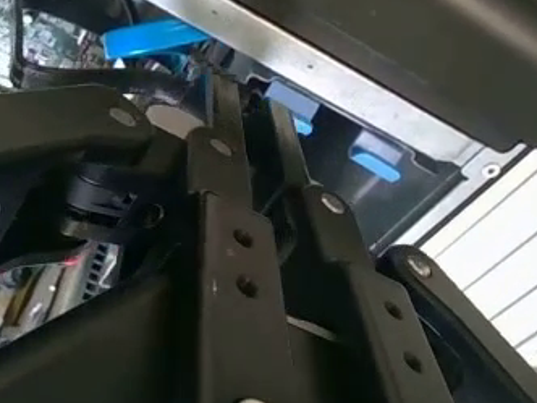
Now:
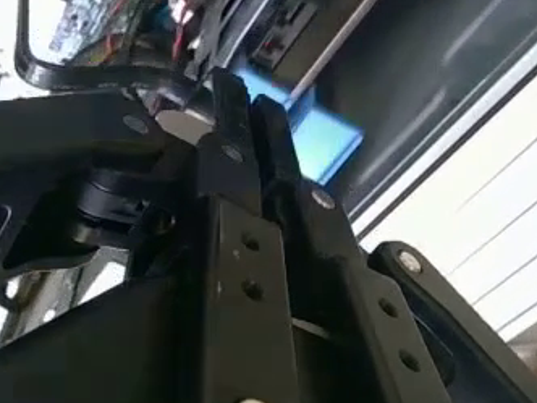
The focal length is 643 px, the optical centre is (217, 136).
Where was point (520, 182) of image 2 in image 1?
[465, 258]
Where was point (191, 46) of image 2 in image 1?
hidden
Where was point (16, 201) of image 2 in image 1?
on the gripper
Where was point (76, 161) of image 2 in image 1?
on the gripper
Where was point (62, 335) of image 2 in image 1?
on the gripper
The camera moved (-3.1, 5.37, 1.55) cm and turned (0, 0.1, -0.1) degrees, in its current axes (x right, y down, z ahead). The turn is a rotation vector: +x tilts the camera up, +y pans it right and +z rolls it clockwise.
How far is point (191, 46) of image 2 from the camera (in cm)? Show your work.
Match in image 1: hidden, so can't triangulate
Depth by eye: about 27.9 cm
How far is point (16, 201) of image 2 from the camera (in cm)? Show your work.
Match in image 1: it moves with the camera, so can't triangulate
Depth by eye: about 9.5 cm
